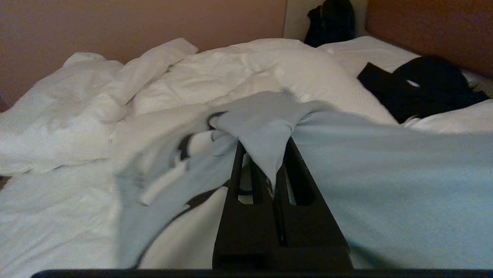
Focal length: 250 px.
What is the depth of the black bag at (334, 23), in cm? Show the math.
Physical size ≈ 30.4 cm
Opposite edges: (310, 23), (354, 23)
Size in pixels = 354 - 310 = 44 px
Depth = focal length * physical size / size in pixels = 250 * 30.4 / 44 = 172.7 cm
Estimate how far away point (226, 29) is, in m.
2.03
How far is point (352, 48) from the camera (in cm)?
148.5
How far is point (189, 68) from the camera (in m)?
1.33
